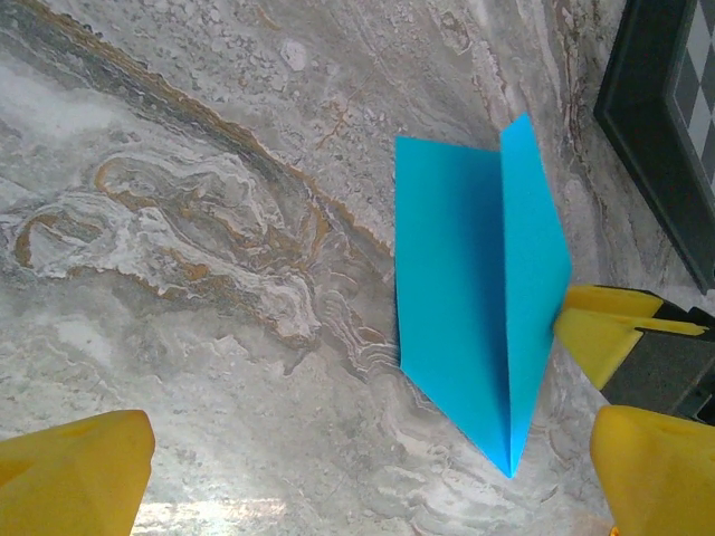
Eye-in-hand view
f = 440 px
depth of the point at (333, 402)
Measure in cm. 18 cm
Ranking the point at (239, 117) and the paper plane at pixel (468, 292) by distance from the camera, which comes out farther? the paper plane at pixel (468, 292)
Less than 70 cm from the camera: is that where the point at (619, 106) is? yes
Quick one: the point at (360, 255) nearer the lens than the point at (87, 144)? no
Say whether the point at (560, 408) is located less than 10 cm from the camera that shot this. no
Work out how far the point at (366, 121) is from the camera's viewpoint. Measure in cm. 18 cm
